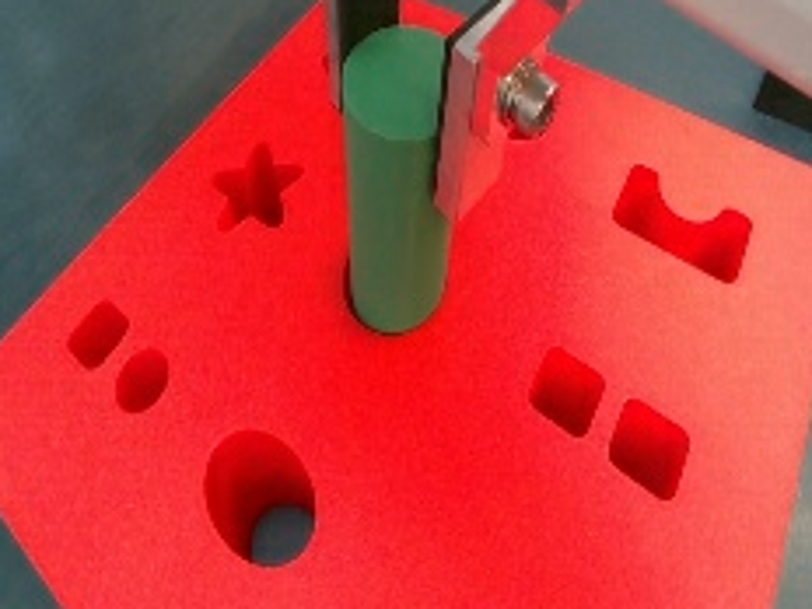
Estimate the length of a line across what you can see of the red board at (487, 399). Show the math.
Real size ~ 24.9 cm
Endpoints: (32, 310), (798, 460)
Size in pixels = sqrt((798 - 32)**2 + (460 - 310)**2) = 781 px
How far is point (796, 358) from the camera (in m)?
0.163
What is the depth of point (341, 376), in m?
0.176
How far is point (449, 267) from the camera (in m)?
0.192
